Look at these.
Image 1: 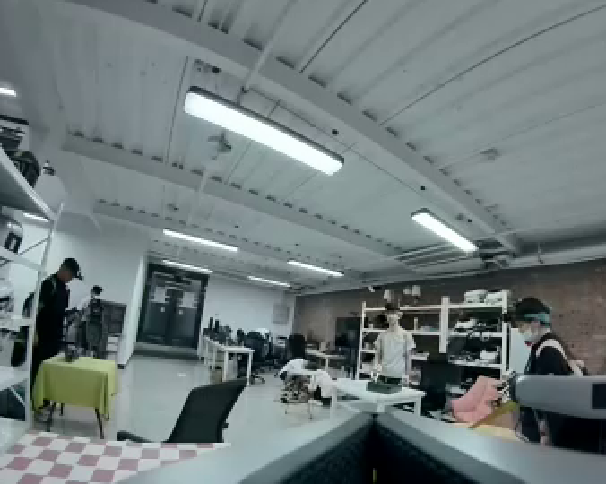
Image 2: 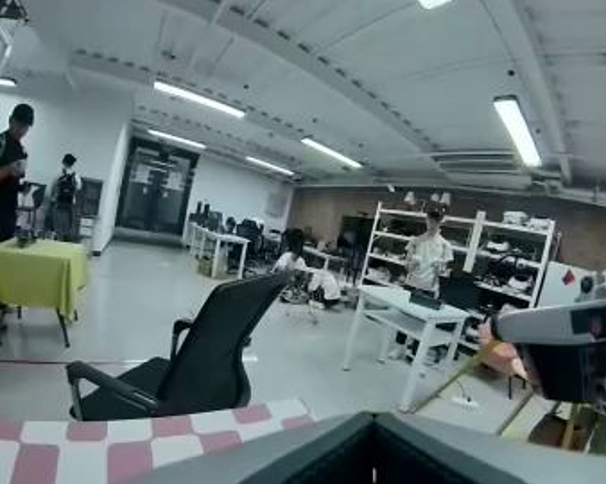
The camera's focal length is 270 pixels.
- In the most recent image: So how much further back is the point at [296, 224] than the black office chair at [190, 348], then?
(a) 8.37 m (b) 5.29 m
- (b)
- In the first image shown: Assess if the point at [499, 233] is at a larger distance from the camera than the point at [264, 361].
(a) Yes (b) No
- (b)
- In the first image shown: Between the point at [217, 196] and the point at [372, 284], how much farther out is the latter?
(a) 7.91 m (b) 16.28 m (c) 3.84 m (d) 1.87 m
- (d)
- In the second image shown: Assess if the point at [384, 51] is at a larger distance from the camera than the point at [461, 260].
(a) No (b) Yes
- (a)
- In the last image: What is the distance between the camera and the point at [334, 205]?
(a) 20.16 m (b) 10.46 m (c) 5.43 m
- (c)
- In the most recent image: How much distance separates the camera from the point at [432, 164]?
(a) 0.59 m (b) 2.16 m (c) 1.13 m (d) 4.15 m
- (d)
